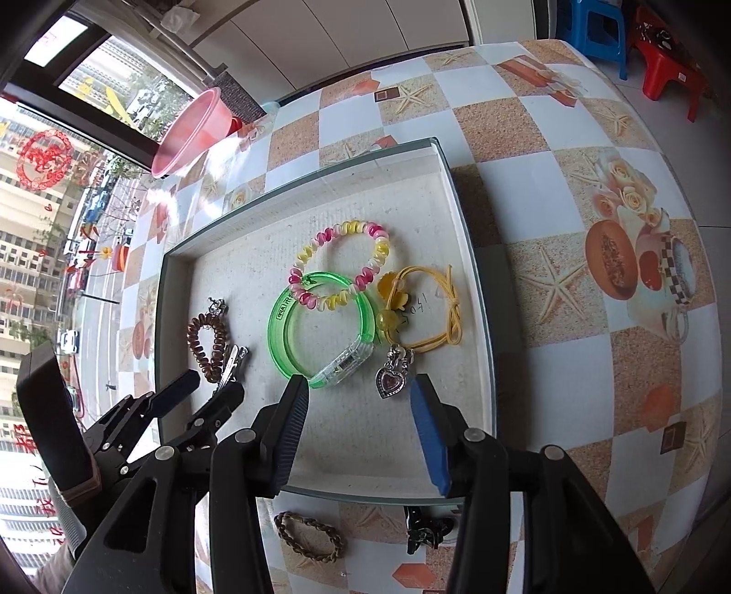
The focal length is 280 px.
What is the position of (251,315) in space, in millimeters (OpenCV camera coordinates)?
(-87, 3, 220)

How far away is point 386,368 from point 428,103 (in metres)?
0.23

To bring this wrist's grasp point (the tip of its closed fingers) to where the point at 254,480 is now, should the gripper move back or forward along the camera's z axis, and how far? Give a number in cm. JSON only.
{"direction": "back", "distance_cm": 6.6}

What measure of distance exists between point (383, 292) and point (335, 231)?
5.8cm

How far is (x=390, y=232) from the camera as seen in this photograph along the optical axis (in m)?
0.18

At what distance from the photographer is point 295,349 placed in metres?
0.20

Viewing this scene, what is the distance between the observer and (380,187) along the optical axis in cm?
19.5

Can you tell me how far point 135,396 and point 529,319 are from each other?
0.45 meters

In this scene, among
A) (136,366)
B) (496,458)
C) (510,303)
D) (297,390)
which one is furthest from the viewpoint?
(136,366)

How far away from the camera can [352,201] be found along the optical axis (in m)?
0.20

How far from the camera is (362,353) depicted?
6.49 inches

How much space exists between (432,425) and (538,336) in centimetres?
10.1

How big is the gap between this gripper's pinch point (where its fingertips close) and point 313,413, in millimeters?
72

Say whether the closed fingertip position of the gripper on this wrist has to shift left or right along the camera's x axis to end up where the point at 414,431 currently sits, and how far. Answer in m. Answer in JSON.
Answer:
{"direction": "right", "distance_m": 0.033}

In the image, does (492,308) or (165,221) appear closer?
(492,308)

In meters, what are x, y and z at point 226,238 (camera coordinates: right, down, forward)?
(-0.128, -0.072, 0.247)

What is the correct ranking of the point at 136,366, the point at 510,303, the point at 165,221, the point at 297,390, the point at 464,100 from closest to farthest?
1. the point at 297,390
2. the point at 510,303
3. the point at 464,100
4. the point at 136,366
5. the point at 165,221

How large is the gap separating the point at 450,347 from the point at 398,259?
65 mm

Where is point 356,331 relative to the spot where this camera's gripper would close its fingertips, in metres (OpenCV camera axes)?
(-0.002, -0.024, 0.051)

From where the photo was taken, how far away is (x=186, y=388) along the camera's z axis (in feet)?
0.68

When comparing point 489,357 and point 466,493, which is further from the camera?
point 489,357

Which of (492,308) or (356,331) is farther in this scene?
(356,331)

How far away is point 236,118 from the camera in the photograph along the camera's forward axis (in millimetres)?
786

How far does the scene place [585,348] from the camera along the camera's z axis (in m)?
0.12

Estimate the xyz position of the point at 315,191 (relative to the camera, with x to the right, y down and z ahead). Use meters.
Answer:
(-0.032, -0.092, 0.198)

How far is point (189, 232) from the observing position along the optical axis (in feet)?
0.98

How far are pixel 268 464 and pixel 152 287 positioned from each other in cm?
35.8
